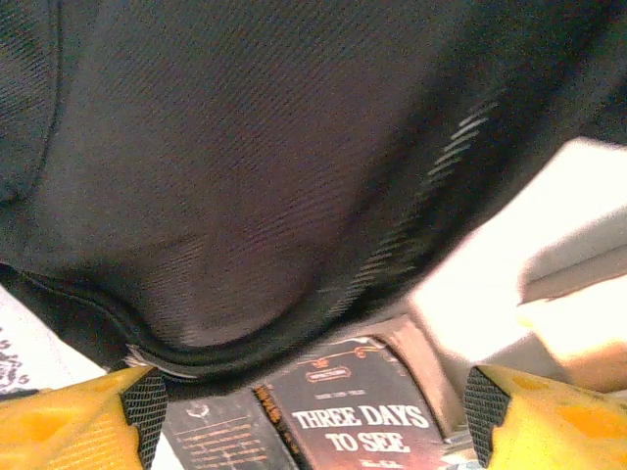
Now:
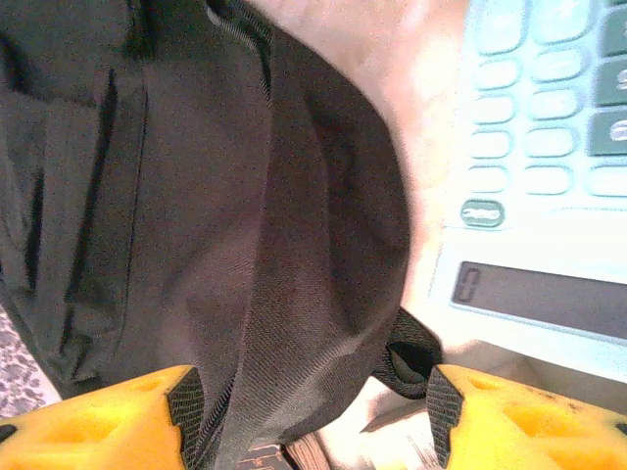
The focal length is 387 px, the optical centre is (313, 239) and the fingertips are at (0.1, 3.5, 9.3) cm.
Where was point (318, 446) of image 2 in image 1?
[421, 336]
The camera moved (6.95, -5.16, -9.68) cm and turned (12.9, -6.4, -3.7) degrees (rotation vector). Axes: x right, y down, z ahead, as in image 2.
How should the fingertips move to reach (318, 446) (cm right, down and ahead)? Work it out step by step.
Same point in image 1: (421, 336)
Lens distortion: small
With the camera's turn undone = (421, 336) rotated by (-12.9, 6.4, 3.7) degrees = (472, 452)
Disparity in x = 472 − 318 = 154 px
Pixels from centre = 472 − 313 = 159 px
Depth = (focal length × move right − pixels from centre × move ahead) / disparity = (387 × 6.95 − 159 × (-9.68)) / 154 = (2689.65 − (-1539.12)) / 154 = 4228.77 / 154 = 27.5 cm
Right of the camera ≈ 0.4 cm
Down from the camera ≈ 14.9 cm
Offset = (right, down, depth) − fingertips = (0.4, 14.9, 27.5) − (0.1, 3.5, 9.3) = (0.3, 11.4, 18.2) cm
Would closing now pinch that exact spot? no
